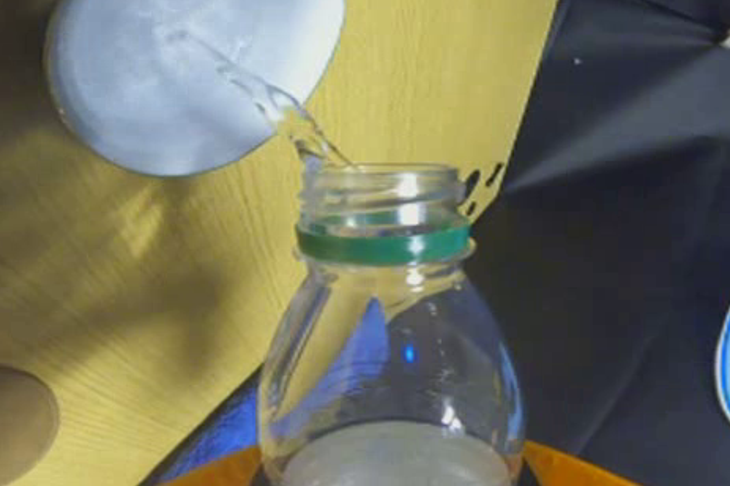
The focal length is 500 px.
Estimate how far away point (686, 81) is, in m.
0.549
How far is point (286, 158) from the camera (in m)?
0.261
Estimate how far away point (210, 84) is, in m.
0.119
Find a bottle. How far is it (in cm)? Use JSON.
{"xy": [387, 385], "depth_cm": 9.2}
